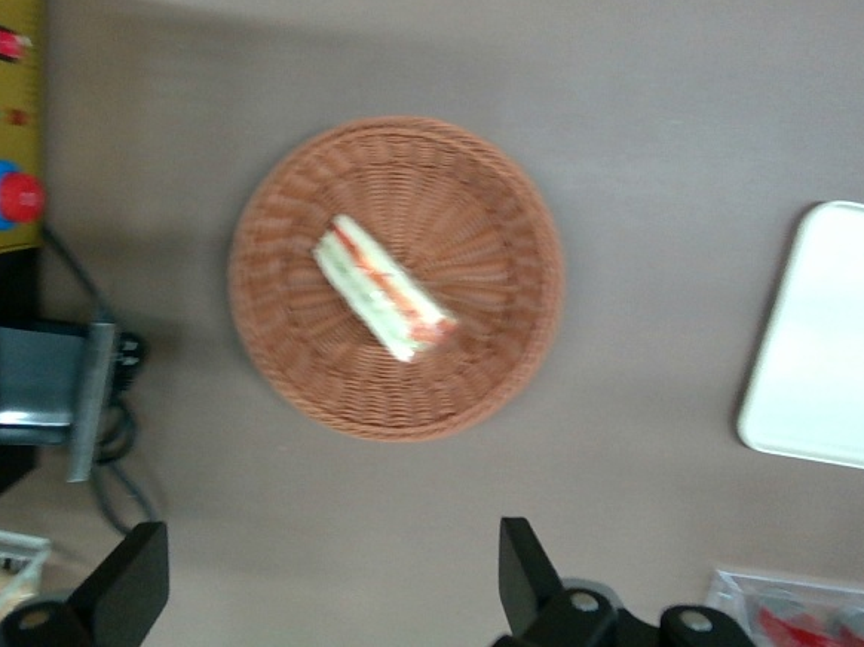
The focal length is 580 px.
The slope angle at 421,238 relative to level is 1°.
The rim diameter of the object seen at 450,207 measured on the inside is 11 inches.
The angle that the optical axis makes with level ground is 78°.
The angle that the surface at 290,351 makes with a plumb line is 40°.
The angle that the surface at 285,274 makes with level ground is 45°.
